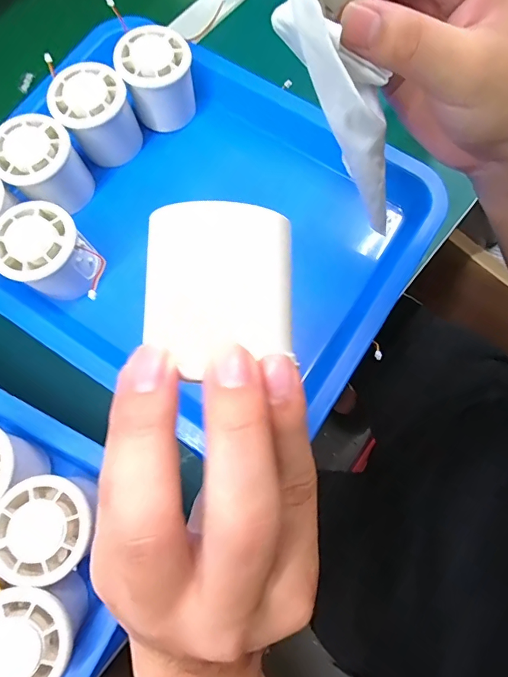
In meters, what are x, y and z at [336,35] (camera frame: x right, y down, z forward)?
(0.030, -0.110, 0.154)

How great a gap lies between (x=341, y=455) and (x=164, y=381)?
1.02 metres

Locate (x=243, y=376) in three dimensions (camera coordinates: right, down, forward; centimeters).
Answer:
(-0.3, 1.0, 12.6)

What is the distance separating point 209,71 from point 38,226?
0.19 m

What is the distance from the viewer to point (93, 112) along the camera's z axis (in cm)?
32.6

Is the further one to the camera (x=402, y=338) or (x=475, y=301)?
(x=475, y=301)

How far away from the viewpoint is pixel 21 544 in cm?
26.2

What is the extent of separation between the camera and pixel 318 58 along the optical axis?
0.523 ft

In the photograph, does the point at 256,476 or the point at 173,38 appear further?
the point at 173,38

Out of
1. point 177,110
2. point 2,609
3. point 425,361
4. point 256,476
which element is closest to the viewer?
point 256,476

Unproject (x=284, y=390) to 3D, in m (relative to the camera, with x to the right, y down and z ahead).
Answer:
(0.009, 0.015, 0.132)

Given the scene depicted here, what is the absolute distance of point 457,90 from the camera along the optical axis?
173 mm

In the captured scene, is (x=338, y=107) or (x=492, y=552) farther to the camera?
(x=492, y=552)

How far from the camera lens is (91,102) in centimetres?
32.6

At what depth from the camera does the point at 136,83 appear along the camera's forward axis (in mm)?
328

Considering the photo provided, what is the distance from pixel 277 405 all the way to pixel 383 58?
0.480ft

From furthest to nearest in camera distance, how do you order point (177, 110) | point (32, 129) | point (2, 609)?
point (177, 110)
point (32, 129)
point (2, 609)

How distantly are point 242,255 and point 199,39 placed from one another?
1.024ft

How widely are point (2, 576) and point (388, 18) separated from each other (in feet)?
1.08

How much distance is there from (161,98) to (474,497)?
0.44 m

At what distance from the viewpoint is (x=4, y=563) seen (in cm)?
26.0

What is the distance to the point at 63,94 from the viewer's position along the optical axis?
32.9 cm

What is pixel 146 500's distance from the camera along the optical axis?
0.383ft
